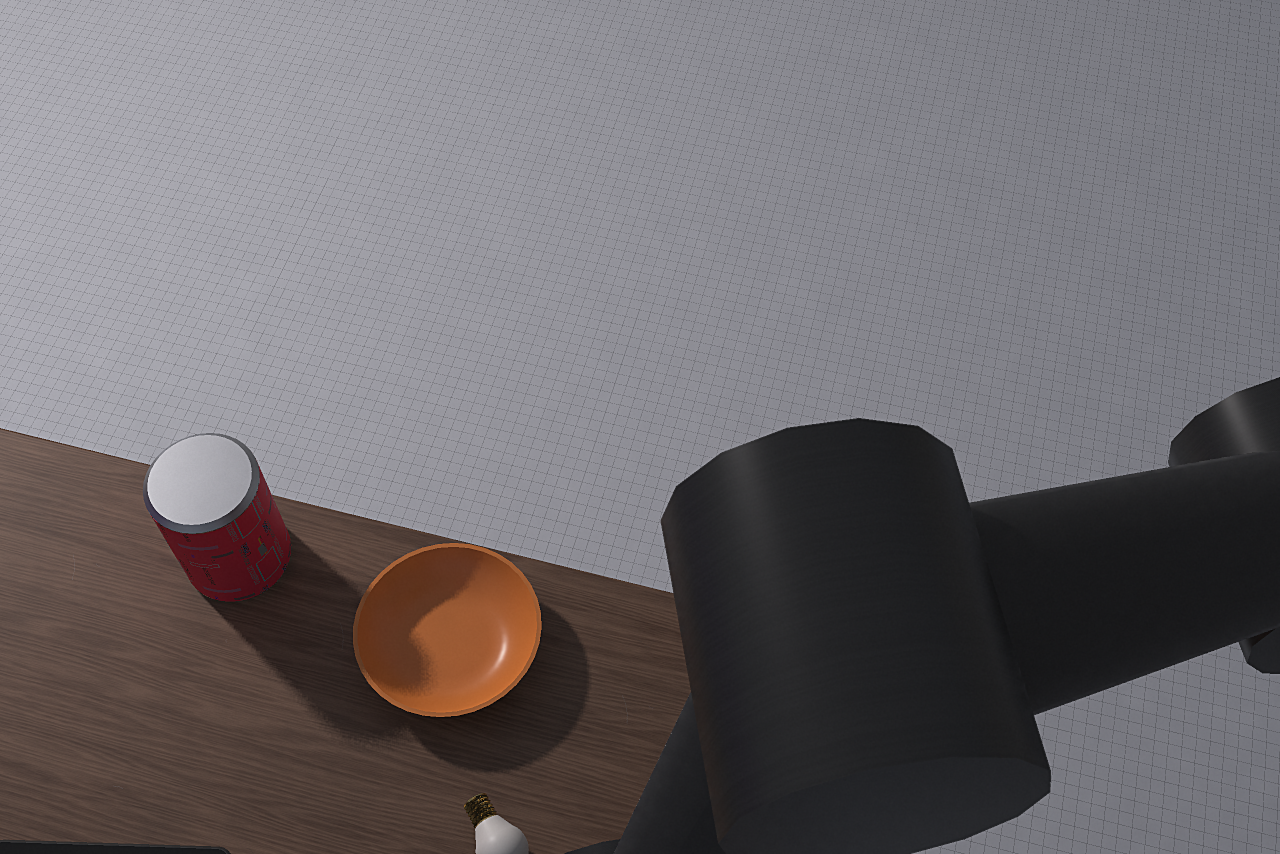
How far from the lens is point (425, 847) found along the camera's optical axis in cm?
92.6

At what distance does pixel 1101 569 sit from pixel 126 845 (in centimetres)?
67.2

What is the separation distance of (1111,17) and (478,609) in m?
1.911

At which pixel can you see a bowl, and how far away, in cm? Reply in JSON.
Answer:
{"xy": [447, 629], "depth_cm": 99.9}

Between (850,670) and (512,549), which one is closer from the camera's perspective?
(850,670)

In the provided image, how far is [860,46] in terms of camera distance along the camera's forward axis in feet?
8.014

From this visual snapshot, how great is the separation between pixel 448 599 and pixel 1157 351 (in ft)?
4.704

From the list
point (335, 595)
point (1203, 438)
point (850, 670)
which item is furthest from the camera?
point (335, 595)

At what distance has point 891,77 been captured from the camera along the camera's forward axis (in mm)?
2406

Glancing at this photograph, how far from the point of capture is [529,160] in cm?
231.1

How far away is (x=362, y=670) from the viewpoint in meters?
0.958

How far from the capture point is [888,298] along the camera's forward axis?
217.0 cm

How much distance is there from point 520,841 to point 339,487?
1.165m

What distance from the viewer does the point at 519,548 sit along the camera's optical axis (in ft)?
6.411

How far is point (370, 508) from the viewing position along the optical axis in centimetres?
198.5

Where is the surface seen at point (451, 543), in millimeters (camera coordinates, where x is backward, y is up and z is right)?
(-1006, -80, -129)

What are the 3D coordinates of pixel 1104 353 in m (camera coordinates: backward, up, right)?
(-2.119, 0.106, 0.670)

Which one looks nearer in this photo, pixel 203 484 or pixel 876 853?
pixel 876 853
